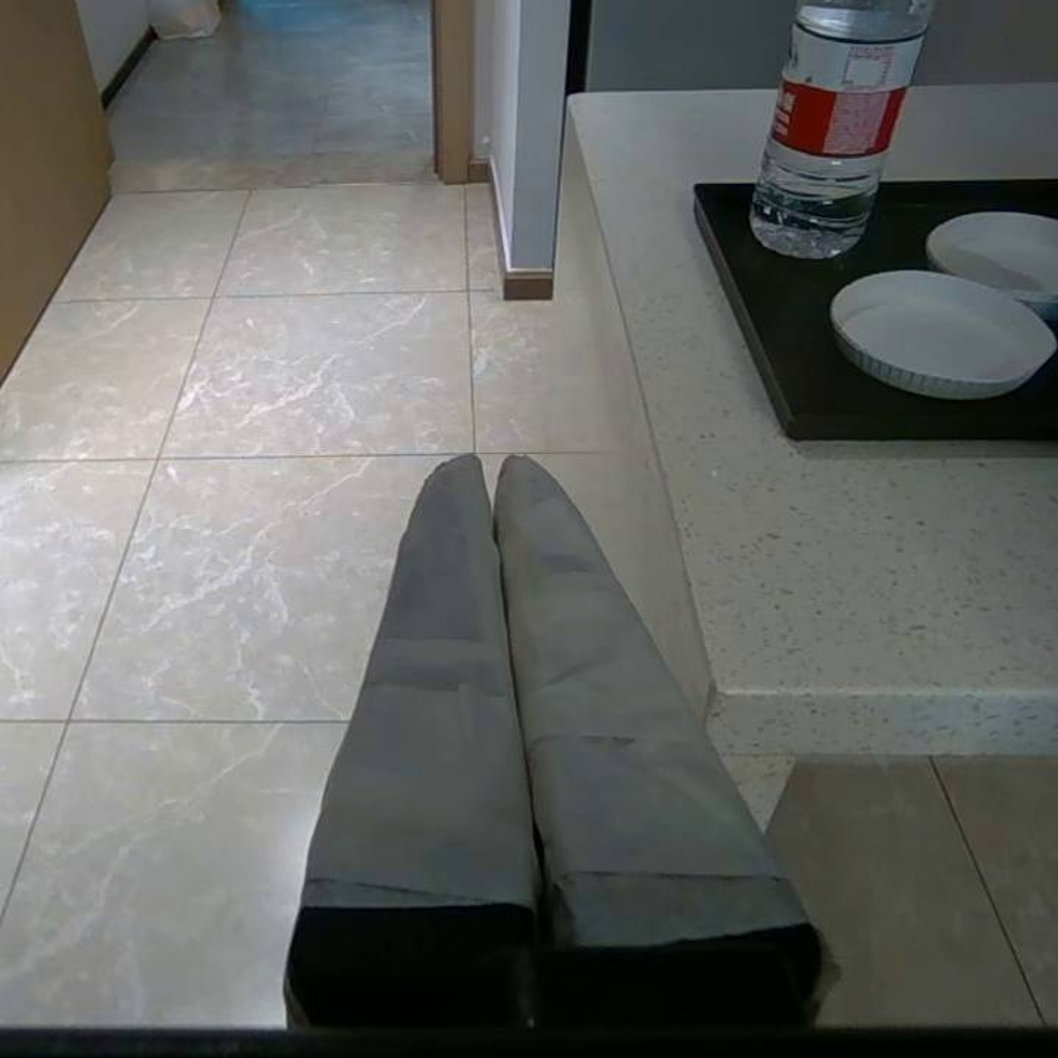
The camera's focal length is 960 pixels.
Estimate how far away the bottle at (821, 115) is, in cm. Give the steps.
Actual size ≈ 6.1 cm
Edges: (777, 102), (890, 137)
Size in pixels = √((890 − 777)² + (137 − 102)²) = 118 px
Distance from the camera = focal length × actual size / size in pixels = 960 × 6.1 / 118 = 49.6 cm
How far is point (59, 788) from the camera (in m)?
1.320
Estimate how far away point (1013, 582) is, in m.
0.379
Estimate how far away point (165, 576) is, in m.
1.640
